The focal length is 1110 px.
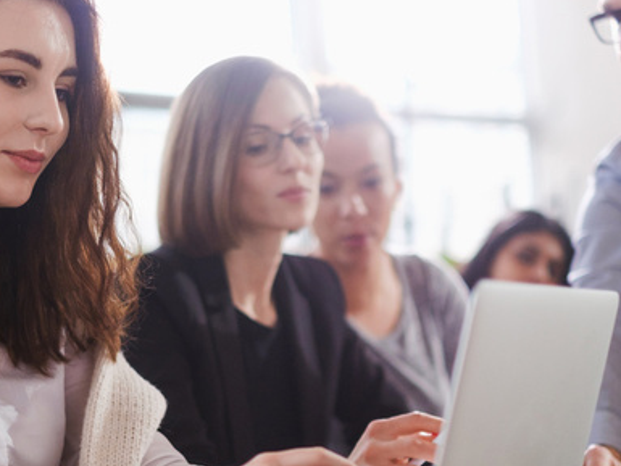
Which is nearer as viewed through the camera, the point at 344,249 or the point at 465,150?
the point at 344,249

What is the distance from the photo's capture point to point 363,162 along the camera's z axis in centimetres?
274

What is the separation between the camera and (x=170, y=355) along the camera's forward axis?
6.48 feet

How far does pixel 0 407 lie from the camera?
4.28 ft

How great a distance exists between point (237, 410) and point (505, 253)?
1483 mm

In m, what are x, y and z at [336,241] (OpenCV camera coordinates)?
(0.06, 0.02, 2.73)

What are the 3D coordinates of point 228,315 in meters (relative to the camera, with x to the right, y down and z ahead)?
(-0.15, 0.16, 2.09)

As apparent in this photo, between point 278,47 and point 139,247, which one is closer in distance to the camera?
point 139,247

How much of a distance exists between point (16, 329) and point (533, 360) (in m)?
0.73

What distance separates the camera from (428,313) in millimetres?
2799

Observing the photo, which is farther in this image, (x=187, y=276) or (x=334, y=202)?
(x=334, y=202)

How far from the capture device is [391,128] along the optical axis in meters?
2.86

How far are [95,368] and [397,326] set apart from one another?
141cm

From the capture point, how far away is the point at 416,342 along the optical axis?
2.69m

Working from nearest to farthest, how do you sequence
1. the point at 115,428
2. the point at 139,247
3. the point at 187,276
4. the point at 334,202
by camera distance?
the point at 115,428
the point at 139,247
the point at 187,276
the point at 334,202

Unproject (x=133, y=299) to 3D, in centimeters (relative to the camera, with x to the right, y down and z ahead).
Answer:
(-26, 10, 160)

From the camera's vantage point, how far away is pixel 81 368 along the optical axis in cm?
142

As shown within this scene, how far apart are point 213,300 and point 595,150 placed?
4371 mm

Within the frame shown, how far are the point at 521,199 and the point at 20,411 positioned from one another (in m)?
5.25

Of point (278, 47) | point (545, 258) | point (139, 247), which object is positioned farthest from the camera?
point (278, 47)

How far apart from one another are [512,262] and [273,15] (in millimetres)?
2637

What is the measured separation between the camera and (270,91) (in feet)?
7.24

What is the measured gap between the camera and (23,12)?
1350mm
